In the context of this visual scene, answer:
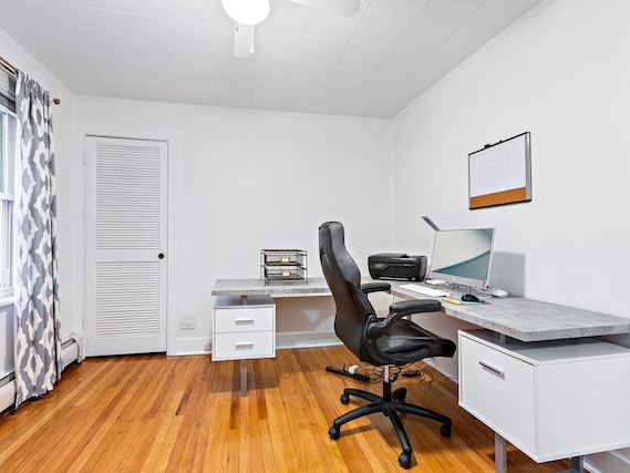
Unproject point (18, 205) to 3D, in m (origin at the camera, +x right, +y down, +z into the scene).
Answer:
(-1.96, -0.21, 2.00)

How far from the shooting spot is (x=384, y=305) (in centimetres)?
344

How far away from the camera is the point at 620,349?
4.40 feet

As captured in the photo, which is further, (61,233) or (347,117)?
(347,117)

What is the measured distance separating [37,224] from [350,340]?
7.33 ft

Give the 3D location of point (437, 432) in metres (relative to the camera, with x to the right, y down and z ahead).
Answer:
(0.69, 1.11, 1.82)

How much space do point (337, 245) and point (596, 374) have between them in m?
1.15

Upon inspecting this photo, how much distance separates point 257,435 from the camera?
1751 mm

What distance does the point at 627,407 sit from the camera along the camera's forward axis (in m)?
1.29

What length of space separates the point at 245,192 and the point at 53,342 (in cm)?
195

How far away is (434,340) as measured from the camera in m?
1.74

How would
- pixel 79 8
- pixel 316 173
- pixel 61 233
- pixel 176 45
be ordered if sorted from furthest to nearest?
pixel 316 173 → pixel 61 233 → pixel 176 45 → pixel 79 8

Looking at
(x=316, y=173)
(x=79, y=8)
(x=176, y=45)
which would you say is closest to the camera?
(x=79, y=8)

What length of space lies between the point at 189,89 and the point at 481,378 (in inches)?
115

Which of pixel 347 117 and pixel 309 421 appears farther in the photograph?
pixel 347 117

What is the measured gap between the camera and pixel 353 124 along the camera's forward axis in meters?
3.40

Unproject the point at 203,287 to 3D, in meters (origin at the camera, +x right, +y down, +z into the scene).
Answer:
(-1.09, 0.50, 3.03)

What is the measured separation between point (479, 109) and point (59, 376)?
367 cm

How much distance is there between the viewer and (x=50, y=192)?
88.8 inches

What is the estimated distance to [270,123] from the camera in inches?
126

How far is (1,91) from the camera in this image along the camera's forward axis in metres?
1.92

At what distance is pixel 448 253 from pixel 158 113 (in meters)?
2.83

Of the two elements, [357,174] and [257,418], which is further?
[357,174]
